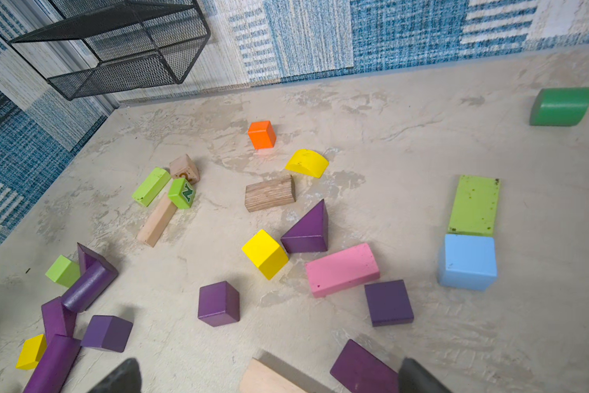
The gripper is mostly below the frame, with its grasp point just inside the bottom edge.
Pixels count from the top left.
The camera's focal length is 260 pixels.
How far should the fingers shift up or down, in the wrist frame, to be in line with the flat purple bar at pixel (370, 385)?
down 8.6 cm
